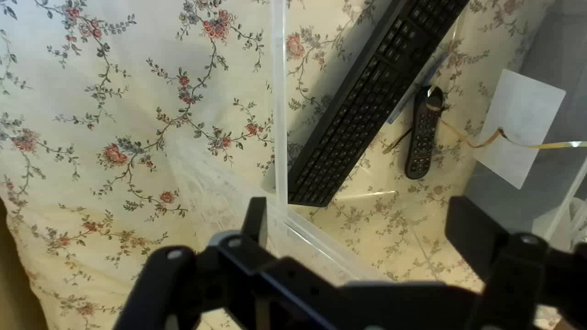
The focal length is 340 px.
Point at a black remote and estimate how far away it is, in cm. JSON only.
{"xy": [422, 133], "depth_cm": 62.5}
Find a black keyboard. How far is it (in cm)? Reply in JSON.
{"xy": [367, 105], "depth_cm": 57.6}
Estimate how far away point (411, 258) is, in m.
0.851
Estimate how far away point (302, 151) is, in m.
0.612
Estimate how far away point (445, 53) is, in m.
0.574
